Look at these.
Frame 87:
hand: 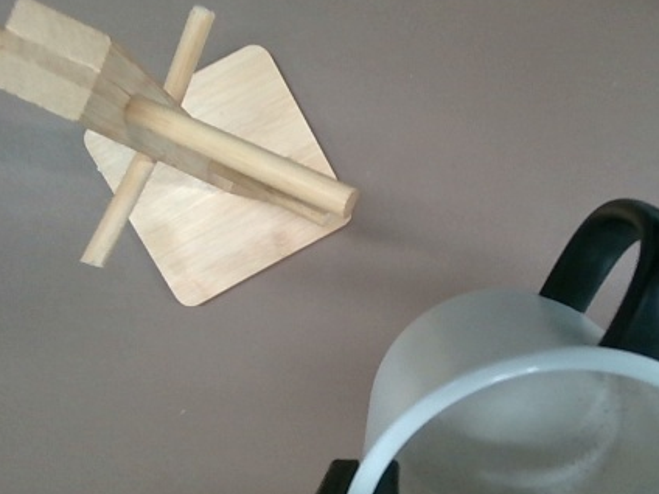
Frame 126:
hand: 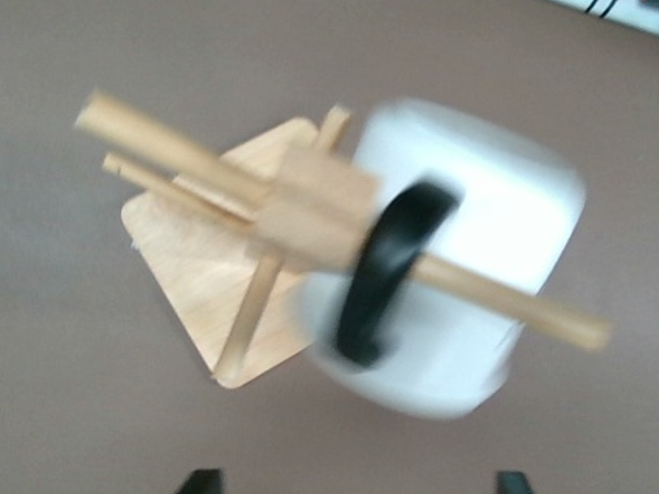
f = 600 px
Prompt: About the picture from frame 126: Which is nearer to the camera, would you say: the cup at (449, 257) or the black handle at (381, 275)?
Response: the black handle

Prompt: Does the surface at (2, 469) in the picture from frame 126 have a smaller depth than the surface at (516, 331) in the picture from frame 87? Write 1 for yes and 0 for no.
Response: 0

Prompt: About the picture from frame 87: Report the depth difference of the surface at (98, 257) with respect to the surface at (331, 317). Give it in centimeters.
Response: about -23.6 centimeters

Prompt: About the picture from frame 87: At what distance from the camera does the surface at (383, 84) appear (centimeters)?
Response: about 51.2 centimeters

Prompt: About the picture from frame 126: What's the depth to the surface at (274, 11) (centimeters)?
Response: about 49.6 centimeters

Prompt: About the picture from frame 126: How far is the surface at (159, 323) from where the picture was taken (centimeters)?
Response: about 47.2 centimeters

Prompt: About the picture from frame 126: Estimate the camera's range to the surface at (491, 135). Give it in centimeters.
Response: about 51.4 centimeters

